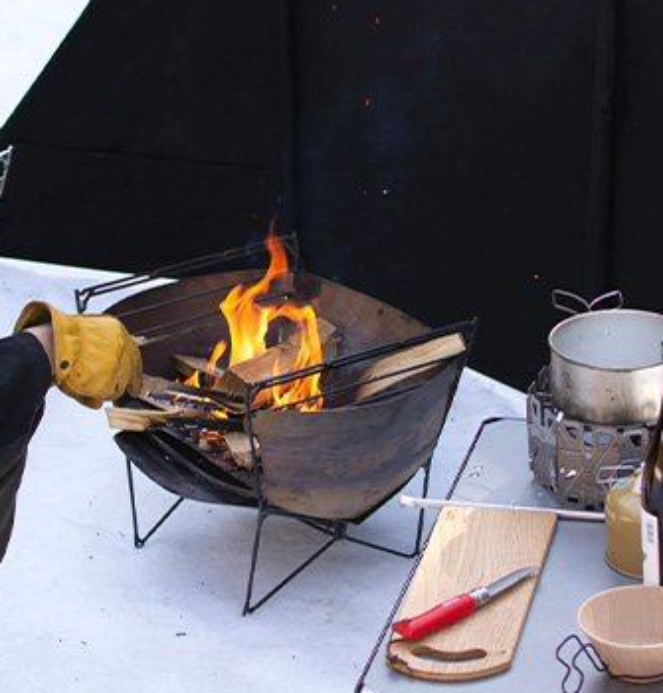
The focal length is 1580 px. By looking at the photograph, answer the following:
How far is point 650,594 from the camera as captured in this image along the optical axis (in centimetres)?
242

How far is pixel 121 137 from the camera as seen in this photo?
5.27 metres

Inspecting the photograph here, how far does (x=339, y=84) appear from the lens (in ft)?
15.7

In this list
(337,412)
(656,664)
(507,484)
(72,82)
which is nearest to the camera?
(656,664)

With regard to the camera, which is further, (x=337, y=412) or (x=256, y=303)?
(x=256, y=303)

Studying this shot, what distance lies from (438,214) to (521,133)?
43cm

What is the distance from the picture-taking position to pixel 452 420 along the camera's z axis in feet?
15.5

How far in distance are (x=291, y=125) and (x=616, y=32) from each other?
52.0 inches

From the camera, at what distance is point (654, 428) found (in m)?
2.56

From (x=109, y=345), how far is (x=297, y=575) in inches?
43.1

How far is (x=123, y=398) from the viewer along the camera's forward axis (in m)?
3.92

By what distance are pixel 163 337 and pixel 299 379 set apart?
0.53 metres

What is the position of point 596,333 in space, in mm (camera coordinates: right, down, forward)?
(518, -24, 3056)

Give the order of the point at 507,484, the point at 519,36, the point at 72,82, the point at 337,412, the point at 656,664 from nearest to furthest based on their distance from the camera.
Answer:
1. the point at 656,664
2. the point at 507,484
3. the point at 337,412
4. the point at 519,36
5. the point at 72,82

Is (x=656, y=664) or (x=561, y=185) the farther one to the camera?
(x=561, y=185)

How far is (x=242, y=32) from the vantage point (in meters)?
4.99

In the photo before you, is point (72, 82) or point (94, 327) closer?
point (94, 327)

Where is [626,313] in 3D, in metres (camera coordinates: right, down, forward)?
(0.58, -0.06, 3.06)

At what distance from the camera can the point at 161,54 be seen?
5111 millimetres

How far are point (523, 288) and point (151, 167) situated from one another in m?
1.43

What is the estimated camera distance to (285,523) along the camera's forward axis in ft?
14.0

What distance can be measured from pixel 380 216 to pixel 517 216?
525mm

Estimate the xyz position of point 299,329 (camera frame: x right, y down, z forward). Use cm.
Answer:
(-8, -5, 423)
